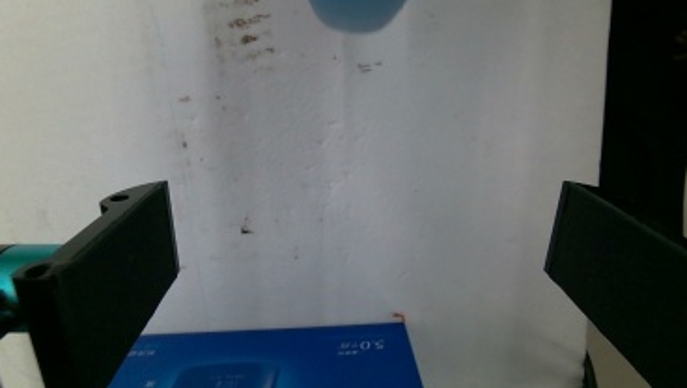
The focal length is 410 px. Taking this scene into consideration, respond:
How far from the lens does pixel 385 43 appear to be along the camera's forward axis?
27.2 cm

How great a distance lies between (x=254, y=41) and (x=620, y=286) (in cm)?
25.0

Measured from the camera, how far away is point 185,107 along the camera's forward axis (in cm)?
27.7

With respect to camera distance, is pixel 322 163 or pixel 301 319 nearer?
pixel 322 163

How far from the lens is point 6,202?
0.942ft

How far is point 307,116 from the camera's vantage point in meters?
0.281

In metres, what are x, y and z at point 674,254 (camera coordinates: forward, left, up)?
(0.072, -0.057, -0.010)

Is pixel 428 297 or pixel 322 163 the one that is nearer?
pixel 322 163

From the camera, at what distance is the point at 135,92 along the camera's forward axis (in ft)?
0.897

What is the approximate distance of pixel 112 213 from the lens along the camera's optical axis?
7.8cm

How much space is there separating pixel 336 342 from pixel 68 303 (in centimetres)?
25.3

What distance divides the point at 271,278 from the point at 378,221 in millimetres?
92

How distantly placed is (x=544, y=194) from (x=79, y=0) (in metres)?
0.348

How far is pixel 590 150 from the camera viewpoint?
0.293 meters

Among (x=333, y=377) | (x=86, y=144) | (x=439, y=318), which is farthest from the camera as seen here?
(x=439, y=318)

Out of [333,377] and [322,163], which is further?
[322,163]

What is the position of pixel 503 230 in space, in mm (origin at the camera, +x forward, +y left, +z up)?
(303, -117, -27)

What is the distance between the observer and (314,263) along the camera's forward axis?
304 mm

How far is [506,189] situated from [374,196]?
0.313 ft

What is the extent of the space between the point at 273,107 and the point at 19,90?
0.585ft

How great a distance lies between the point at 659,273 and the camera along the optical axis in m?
0.075

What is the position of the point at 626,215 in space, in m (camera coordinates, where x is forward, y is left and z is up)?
(0.082, -0.056, -0.004)

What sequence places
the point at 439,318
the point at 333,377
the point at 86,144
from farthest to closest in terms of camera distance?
the point at 439,318 → the point at 86,144 → the point at 333,377
